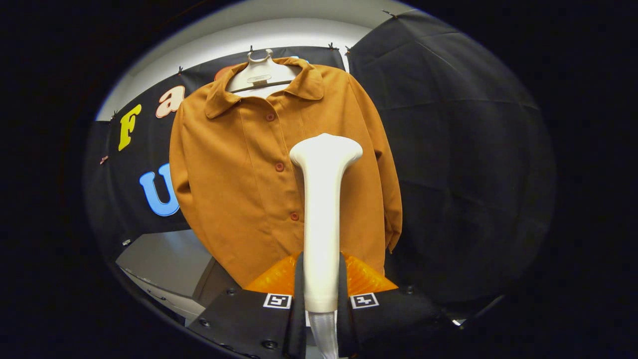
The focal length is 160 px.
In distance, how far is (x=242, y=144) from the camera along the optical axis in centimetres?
24.6

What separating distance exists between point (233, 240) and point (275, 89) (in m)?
0.34

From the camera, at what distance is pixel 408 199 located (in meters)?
0.69

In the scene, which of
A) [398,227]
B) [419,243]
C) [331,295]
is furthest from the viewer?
[419,243]

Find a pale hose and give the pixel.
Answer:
(322, 334)

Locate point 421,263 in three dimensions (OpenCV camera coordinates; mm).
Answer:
(493, 443, 614)

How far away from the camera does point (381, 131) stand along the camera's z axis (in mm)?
299

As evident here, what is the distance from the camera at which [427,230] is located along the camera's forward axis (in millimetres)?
589

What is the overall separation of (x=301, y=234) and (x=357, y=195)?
132 mm

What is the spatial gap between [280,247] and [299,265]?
0.20 meters

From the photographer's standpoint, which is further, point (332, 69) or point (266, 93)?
point (332, 69)

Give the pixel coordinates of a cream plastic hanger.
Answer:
(260,74)

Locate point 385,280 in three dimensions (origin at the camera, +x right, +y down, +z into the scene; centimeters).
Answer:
(4.1, 7.2, 8.4)

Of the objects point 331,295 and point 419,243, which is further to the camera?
point 419,243

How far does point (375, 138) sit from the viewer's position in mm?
298

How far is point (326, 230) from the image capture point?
123 mm

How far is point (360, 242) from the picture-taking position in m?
0.31

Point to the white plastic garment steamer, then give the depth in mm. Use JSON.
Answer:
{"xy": [322, 209], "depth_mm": 131}

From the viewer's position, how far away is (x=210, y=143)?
9.15 inches

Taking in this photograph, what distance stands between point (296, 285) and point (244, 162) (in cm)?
23.4

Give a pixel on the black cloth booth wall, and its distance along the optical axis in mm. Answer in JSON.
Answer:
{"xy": [459, 164], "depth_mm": 409}
